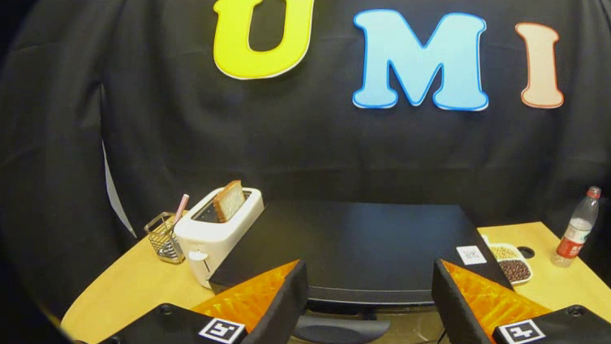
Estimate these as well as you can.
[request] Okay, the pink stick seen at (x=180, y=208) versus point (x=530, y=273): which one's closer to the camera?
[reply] point (x=530, y=273)
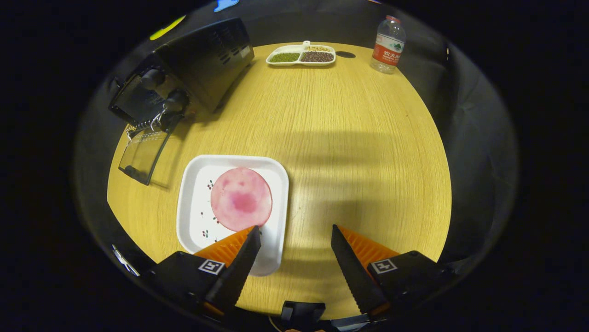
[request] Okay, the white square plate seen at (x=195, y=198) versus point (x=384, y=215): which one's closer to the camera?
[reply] point (x=384, y=215)
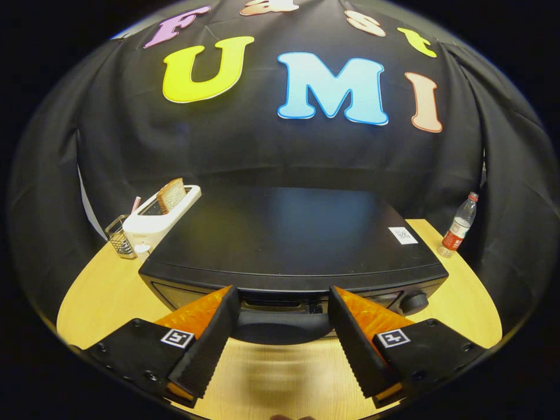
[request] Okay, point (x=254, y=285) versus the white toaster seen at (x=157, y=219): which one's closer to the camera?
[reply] point (x=254, y=285)
